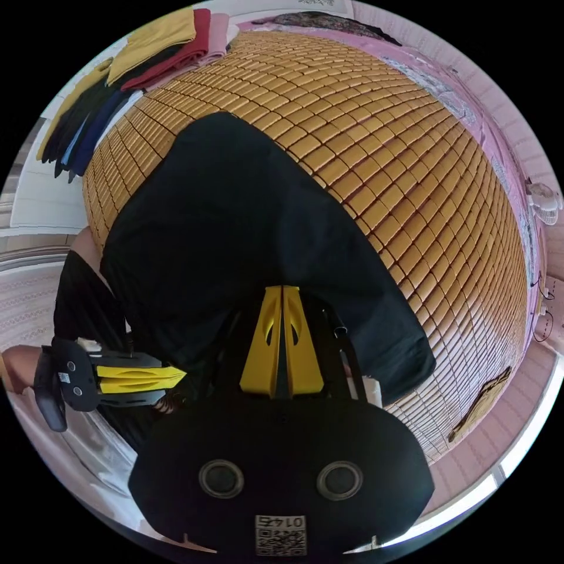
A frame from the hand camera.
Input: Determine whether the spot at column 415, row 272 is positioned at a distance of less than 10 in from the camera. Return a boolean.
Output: true
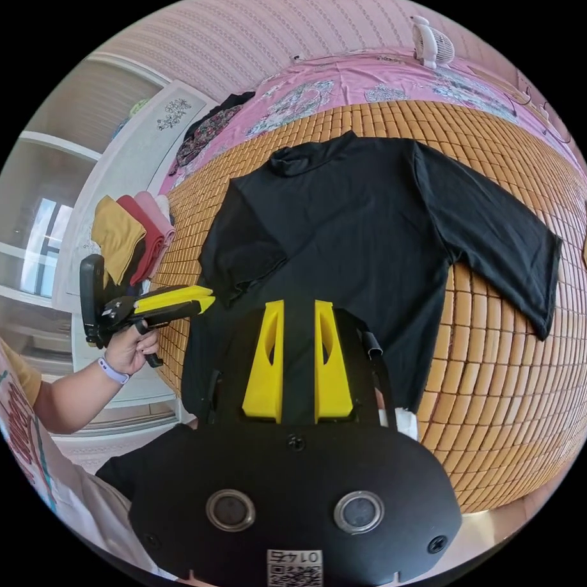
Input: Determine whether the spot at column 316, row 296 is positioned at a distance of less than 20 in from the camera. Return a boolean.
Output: true
